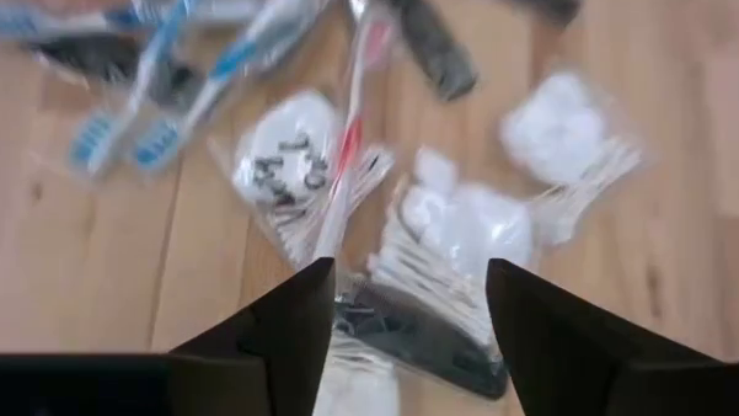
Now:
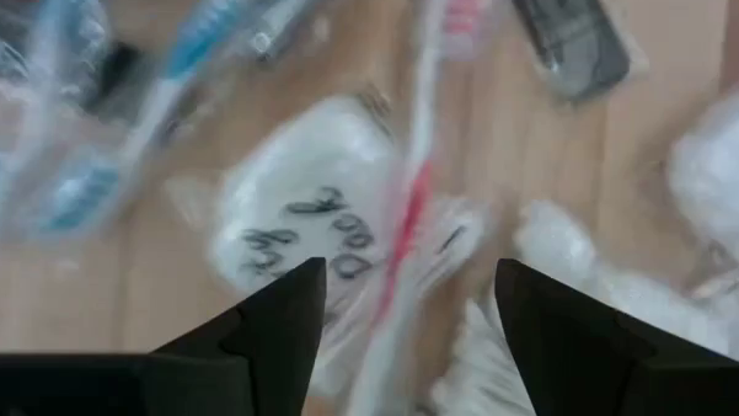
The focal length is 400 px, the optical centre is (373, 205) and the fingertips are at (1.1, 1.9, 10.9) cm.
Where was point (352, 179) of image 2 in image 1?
[316, 130]
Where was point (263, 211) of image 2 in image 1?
[265, 147]
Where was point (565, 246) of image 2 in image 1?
[440, 168]
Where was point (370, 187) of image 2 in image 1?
[327, 135]
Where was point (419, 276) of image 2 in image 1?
[356, 184]
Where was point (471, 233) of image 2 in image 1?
[385, 160]
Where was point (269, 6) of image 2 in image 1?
[272, 46]
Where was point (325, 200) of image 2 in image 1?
[300, 141]
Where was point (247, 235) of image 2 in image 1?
[256, 160]
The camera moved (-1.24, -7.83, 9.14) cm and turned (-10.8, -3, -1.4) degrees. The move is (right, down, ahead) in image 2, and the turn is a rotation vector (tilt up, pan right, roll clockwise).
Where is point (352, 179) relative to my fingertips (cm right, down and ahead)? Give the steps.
Match in image 1: (316, 130)
Lens distortion: small
Corrected for the turn = (316, 130) rotated by (10.8, 3, 1.4) degrees = (338, 48)
Parallax in y = 48 − 179 = -131 px
Pixels from centre = 48 − 205 = -157 px
Depth = (focal length × move down − pixels from centre × move ahead) / parallax = (400 × (-7.83) − (-157) × 9.14) / (-131) = (-3132 − (-1434.98)) / (-131) = -1697.02 / (-131) = 13.0 cm
Right of the camera = (x − centre x) × depth / focal length = (352 − 373) × 13.0 / 400 = -0.7 cm
Down from the camera = (y − centre y) × depth / focal length = (179 − 205) × 13.0 / 400 = -0.8 cm
Offset = (right, down, depth) − fingertips = (-0.7, -0.8, 13.0) − (1.1, 1.9, 10.9) = (-1.8, -2.7, 2.1) cm
Between the fingers? no
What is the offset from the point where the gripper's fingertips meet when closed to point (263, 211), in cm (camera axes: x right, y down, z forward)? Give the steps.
Match in image 1: (265, 147)
Lens distortion: small
Corrected for the turn = (265, 147) rotated by (10.8, 3, 1.4) degrees = (285, 66)
Parallax in y = 66 − 211 = -145 px
Pixels from centre = 66 − 205 = -139 px
Depth = (focal length × move down − pixels from centre × move ahead) / parallax = (400 × (-7.83) − (-139) × 9.14) / (-145) = (-3132 − (-1270.46)) / (-145) = -1861.54 / (-145) = 12.8 cm
Right of the camera = (x − centre x) × depth / focal length = (263 − 373) × 12.8 / 400 = -3.5 cm
Down from the camera = (y − centre y) × depth / focal length = (211 − 205) × 12.8 / 400 = 0.2 cm
Offset = (right, down, depth) − fingertips = (-3.5, 0.2, 12.8) − (1.1, 1.9, 10.9) = (-4.6, -1.7, 1.9) cm
Between the fingers? no
